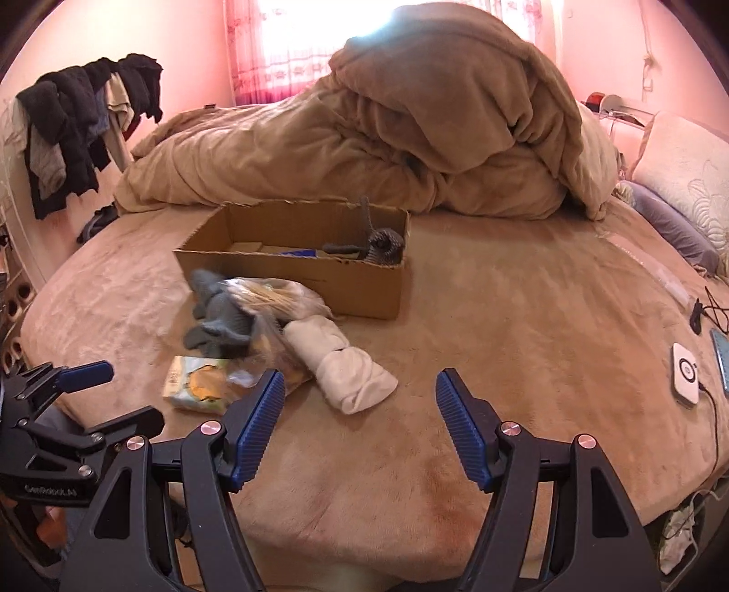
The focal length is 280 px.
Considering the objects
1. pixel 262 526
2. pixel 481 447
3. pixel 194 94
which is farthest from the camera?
pixel 194 94

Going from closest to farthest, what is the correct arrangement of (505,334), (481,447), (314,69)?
(481,447), (505,334), (314,69)

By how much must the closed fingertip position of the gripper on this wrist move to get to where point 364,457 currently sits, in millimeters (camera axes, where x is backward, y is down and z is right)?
(-51, 78, 2)

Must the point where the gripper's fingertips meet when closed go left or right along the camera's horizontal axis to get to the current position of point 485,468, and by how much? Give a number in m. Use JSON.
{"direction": "right", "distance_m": 0.034}

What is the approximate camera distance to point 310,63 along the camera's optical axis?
6.397ft

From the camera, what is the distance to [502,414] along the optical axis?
0.623ft

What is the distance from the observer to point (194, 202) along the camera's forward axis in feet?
1.787

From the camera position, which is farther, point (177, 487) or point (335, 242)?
point (335, 242)

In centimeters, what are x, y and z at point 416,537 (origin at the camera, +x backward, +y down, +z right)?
(-13.7, 16.2, 3.8)

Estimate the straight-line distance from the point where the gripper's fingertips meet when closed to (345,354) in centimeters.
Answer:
8.0

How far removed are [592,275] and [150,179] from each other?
3.261ft

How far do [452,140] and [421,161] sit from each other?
9.3 cm

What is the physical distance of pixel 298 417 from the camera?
205mm

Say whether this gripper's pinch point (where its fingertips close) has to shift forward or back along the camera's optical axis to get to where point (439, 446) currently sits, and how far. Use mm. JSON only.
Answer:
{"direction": "forward", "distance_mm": 51}

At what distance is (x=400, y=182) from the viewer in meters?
0.446

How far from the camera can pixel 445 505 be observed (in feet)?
0.489

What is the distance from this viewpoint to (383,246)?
262 millimetres

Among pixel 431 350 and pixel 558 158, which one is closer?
pixel 431 350

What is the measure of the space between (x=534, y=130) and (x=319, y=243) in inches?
15.50

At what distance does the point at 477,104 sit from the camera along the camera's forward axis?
28.1cm

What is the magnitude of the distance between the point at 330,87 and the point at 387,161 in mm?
260

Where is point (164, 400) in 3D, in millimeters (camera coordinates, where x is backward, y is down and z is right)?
(-209, 98, -188)

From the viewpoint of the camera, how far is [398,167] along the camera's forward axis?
45.0cm

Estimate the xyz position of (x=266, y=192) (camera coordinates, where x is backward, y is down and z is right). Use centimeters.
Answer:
(-46.6, -19.3, -17.1)

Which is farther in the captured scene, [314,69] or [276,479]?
[314,69]

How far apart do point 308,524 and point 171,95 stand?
108.09 inches

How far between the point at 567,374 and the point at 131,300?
54.4 cm
